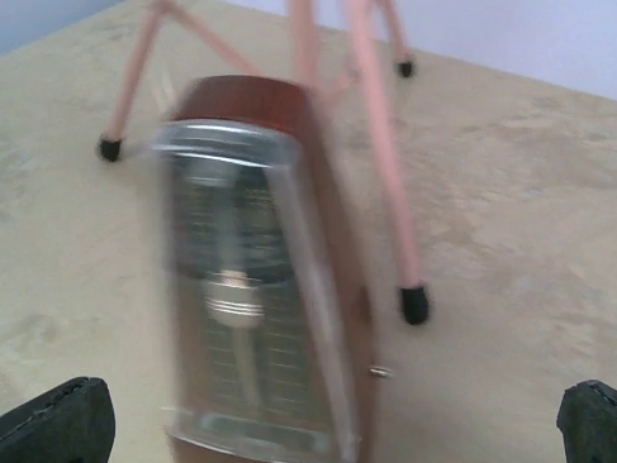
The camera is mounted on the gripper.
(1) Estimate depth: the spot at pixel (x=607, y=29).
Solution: roughly 45.5 cm
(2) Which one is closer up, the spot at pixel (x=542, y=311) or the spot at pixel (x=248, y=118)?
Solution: the spot at pixel (x=248, y=118)
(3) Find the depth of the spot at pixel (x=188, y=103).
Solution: roughly 13.8 cm
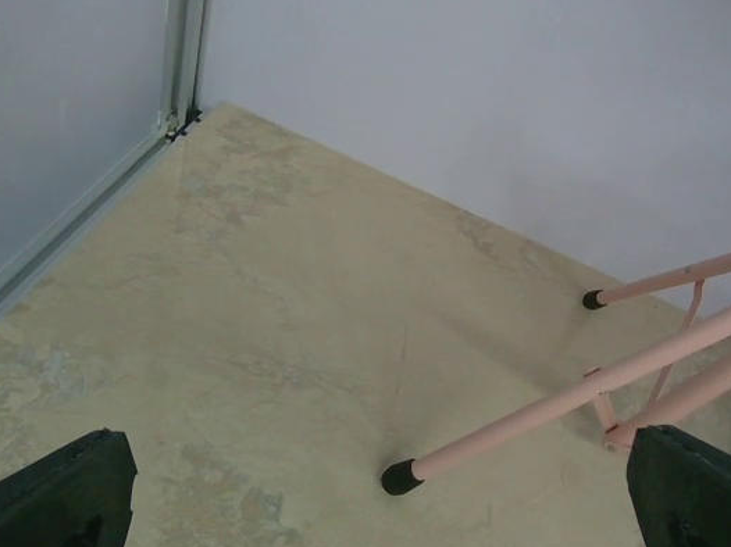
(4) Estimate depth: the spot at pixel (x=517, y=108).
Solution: roughly 51.6 cm
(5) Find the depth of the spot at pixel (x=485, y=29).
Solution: roughly 47.4 cm
